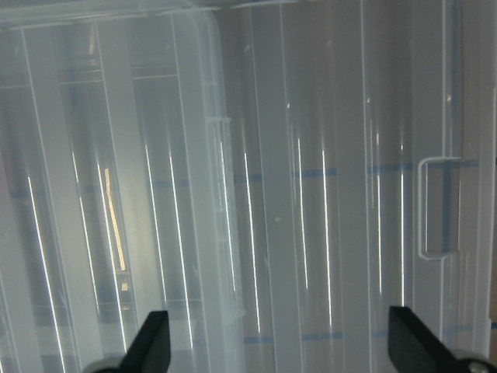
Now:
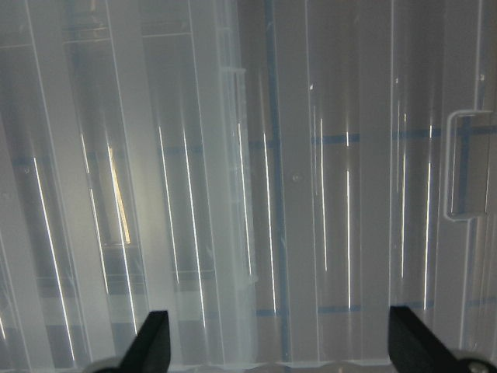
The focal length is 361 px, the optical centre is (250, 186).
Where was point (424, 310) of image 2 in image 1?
hidden
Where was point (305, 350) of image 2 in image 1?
out of view
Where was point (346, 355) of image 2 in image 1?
out of view
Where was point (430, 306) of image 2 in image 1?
hidden
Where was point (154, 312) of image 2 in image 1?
on the gripper
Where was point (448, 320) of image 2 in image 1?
hidden
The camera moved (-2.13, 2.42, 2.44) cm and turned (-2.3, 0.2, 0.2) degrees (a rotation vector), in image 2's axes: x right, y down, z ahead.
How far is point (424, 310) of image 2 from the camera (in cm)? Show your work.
Same point in image 1: hidden, so can't triangulate
Estimated depth: about 50.9 cm
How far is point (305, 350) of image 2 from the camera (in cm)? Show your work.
Same point in image 1: out of view, so can't triangulate
Estimated depth: about 52.7 cm
